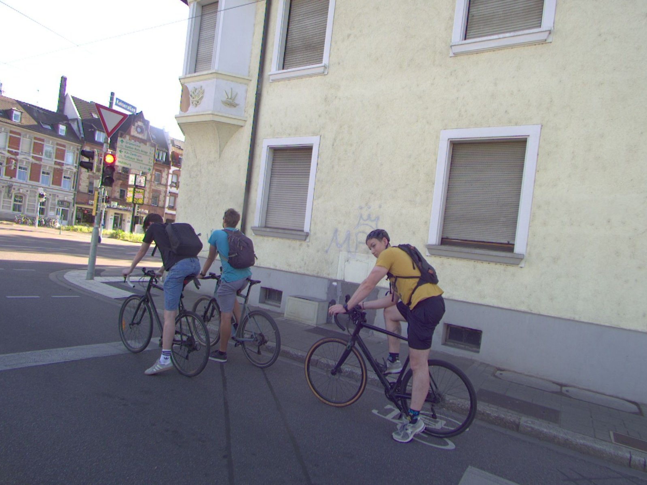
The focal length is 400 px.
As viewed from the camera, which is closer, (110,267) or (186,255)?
(186,255)

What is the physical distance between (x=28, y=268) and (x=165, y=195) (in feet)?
195

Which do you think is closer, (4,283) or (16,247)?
(4,283)

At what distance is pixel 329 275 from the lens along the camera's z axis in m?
7.84

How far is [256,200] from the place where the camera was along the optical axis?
900 cm

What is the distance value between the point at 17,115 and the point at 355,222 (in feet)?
191

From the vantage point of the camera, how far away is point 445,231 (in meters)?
6.82

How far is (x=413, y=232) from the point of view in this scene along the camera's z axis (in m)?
6.99

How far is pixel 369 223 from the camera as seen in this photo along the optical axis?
745 centimetres

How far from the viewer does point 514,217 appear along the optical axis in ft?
20.5

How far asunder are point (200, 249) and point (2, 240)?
19.2 meters

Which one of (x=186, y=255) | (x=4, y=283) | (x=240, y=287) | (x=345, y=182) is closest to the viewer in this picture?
(x=186, y=255)

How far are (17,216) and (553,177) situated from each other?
60.4 m

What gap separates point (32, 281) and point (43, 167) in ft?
174

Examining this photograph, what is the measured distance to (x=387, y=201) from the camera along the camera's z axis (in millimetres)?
7306

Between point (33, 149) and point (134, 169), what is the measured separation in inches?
2038

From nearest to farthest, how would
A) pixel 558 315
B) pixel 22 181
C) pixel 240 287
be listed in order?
1. pixel 240 287
2. pixel 558 315
3. pixel 22 181

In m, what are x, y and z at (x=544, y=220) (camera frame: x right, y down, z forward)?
(3.31, -0.32, 5.90)

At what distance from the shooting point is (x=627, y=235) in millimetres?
5346

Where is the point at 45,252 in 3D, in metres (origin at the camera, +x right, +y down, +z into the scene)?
(-10.89, 0.39, 15.89)

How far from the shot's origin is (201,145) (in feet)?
32.8

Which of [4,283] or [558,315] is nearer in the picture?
[558,315]

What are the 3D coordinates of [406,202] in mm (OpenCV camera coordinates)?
(1488, -678, 7088)
